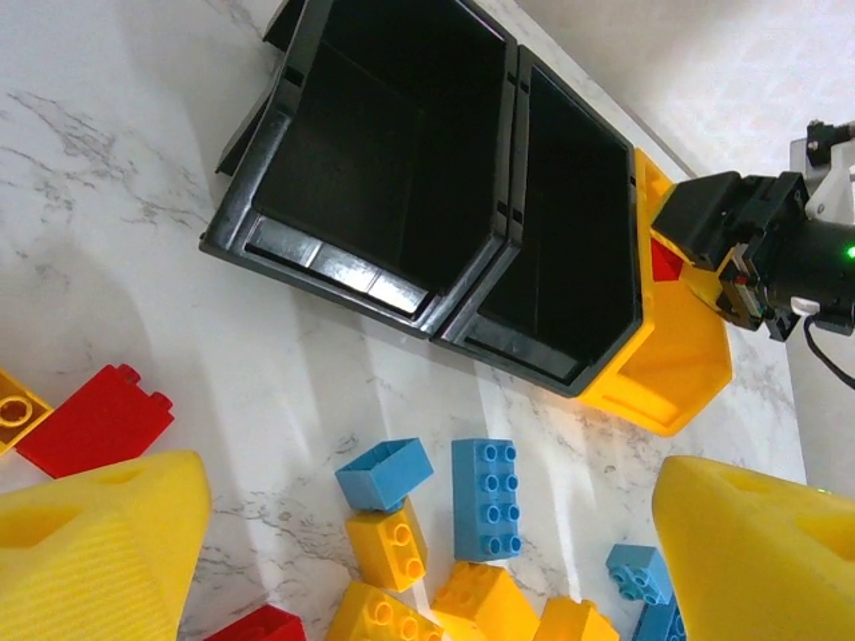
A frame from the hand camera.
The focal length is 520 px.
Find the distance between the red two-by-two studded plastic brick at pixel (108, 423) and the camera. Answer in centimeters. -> Somewhere near 18.6 centimeters.
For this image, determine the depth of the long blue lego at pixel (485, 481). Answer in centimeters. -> The long blue lego at pixel (485, 481) sits about 28.0 centimeters away.
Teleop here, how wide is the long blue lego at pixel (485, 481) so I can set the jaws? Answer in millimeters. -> Roughly 35 millimeters.
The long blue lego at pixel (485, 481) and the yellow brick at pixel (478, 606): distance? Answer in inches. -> The distance is about 2.4 inches.
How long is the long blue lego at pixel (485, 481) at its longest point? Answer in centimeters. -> About 6.1 centimeters.
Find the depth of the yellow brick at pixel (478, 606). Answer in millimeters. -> 248 millimeters, roughly.
